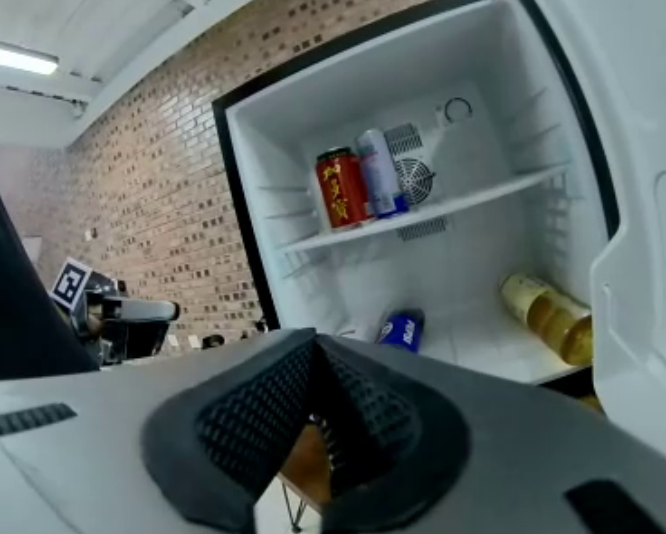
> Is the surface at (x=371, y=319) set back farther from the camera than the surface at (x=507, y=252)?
Yep.
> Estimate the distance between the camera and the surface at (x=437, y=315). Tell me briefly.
The camera is 50.7 cm from the surface at (x=437, y=315).
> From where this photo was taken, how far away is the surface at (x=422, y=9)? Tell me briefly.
It's 22.9 cm away.
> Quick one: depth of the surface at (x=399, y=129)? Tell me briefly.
43.7 cm, roughly.
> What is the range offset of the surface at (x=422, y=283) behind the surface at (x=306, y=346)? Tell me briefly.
by 39.8 cm
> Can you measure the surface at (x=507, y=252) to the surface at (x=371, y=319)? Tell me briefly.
approx 27.7 cm
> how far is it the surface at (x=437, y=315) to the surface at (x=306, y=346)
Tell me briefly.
They're about 45.5 cm apart.
